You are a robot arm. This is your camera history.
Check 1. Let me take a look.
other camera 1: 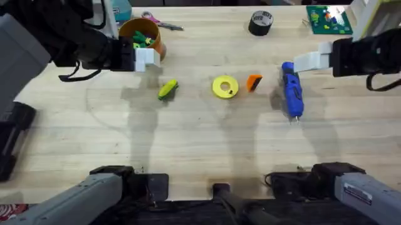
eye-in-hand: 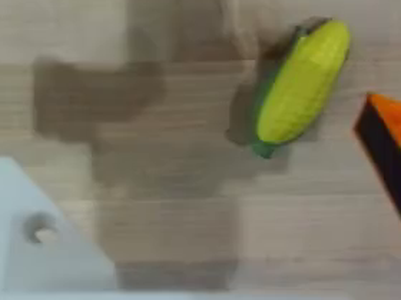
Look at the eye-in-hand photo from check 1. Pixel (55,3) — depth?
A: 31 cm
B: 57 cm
A
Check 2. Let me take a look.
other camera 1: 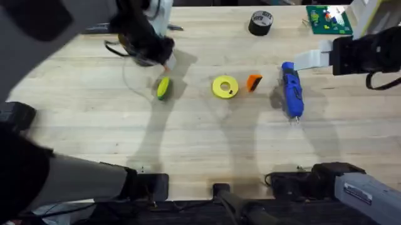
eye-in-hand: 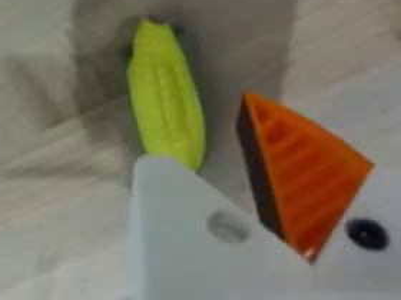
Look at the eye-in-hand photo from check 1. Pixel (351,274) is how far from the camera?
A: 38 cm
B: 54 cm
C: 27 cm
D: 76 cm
A
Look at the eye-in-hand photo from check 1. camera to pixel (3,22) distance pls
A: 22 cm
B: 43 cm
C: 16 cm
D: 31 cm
D
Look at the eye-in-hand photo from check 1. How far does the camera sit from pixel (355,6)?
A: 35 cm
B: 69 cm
A
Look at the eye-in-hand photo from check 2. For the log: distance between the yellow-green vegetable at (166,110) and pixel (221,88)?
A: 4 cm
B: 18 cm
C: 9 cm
A
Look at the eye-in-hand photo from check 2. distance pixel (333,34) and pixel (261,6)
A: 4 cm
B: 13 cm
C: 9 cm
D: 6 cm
A
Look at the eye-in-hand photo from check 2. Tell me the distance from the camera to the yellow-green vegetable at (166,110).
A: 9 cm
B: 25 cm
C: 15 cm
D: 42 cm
B
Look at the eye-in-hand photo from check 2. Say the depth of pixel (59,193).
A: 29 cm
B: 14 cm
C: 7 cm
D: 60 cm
A
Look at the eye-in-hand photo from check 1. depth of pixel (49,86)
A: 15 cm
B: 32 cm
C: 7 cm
B
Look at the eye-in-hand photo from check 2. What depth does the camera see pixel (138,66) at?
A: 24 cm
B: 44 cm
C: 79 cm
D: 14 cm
A
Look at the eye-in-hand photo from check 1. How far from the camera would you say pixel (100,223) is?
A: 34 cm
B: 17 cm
A
